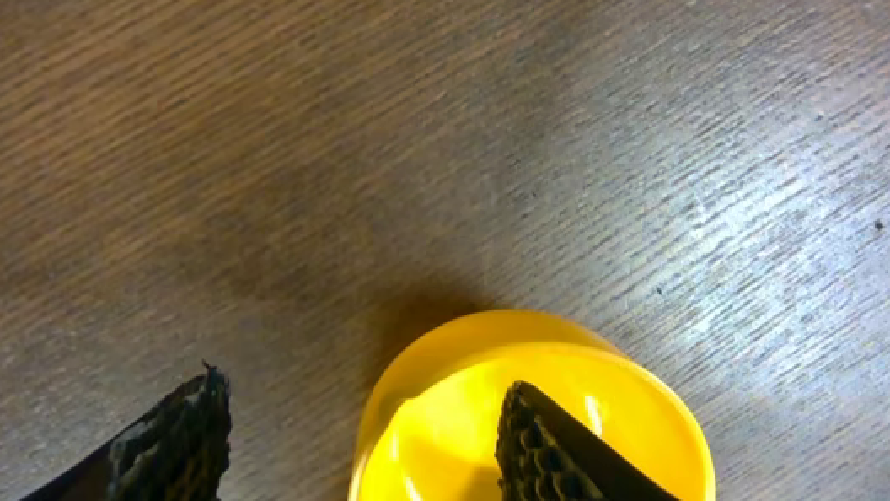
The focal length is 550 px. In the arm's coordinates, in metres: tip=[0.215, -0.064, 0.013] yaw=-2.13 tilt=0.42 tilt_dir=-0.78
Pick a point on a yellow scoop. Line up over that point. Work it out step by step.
Yellow scoop: pixel (427, 473)
Where the gripper would land: (357, 360)
Error right in the image ≈ 0.015 m
Error up in the image ≈ -0.025 m
Image right, in the arm's axes = (cos(yaw), sin(yaw)) = (cos(-2.13), sin(-2.13)) = (-0.531, -0.848)
Image up, in the arm's axes = (-sin(yaw), cos(yaw)) = (0.848, -0.531)
Move = error right × image right + error up × image up = 0.015 × (-0.531, -0.848) + (-0.025) × (0.848, -0.531) = (-0.029, 0.001) m
Goal = tip + move = (0.215, -0.064) + (-0.029, 0.001) = (0.186, -0.063) m
Distance to move = √((-0.029)² + 0.001²) = 0.029 m
Already lined up (within 0.02 m)? 0.029 ≥ 0.02, so no
